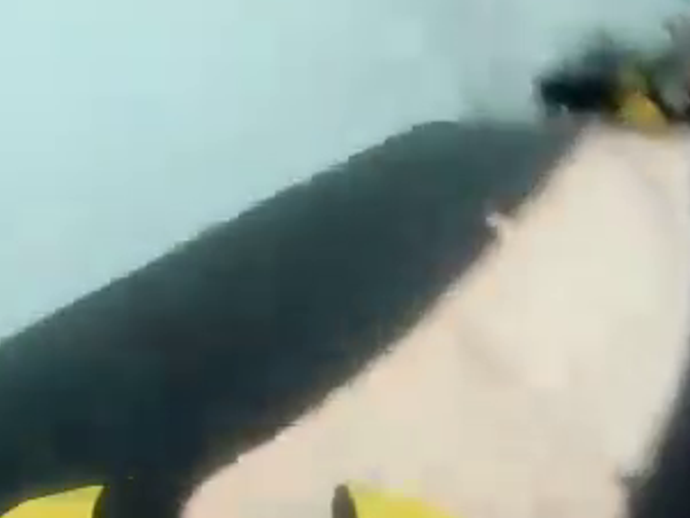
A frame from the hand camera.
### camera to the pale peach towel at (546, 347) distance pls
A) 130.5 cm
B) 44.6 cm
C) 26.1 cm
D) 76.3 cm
C

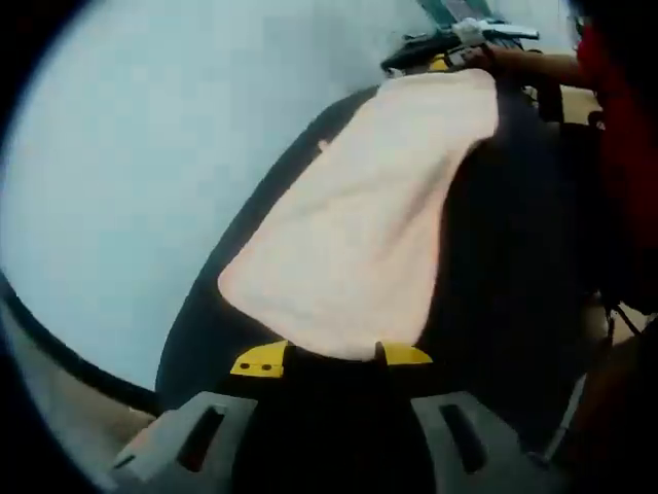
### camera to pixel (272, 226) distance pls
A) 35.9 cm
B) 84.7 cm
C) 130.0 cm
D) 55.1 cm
A

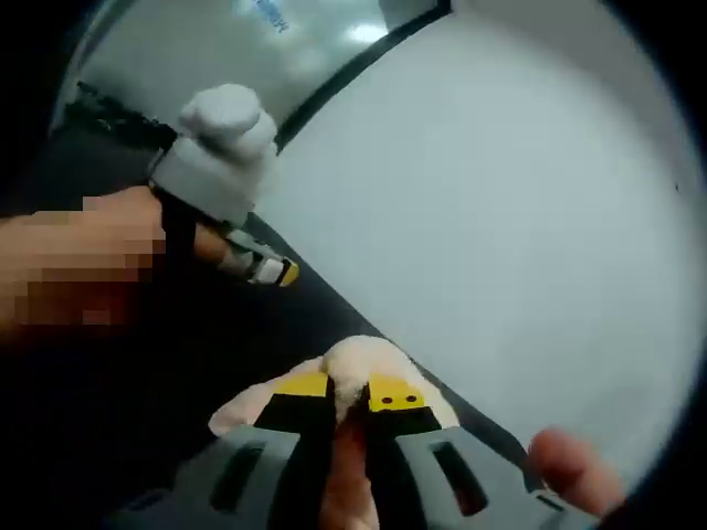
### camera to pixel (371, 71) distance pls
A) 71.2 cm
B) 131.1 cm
A

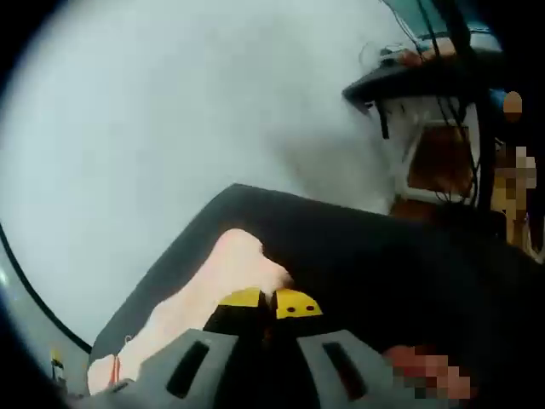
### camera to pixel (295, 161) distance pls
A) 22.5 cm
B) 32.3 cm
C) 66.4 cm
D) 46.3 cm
C

